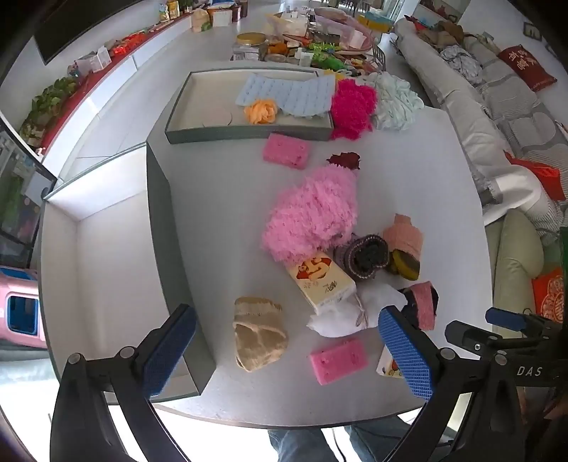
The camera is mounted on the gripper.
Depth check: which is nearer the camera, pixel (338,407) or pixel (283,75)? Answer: Pixel (338,407) is nearer the lens.
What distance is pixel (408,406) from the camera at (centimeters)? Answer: The depth is 24.8 cm.
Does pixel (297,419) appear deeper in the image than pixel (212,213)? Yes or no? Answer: No.
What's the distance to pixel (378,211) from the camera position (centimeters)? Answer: 36.9 cm, roughly.
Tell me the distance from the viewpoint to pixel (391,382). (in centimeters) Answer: 26.7 cm from the camera.
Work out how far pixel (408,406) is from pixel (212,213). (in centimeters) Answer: Around 47.7 cm.
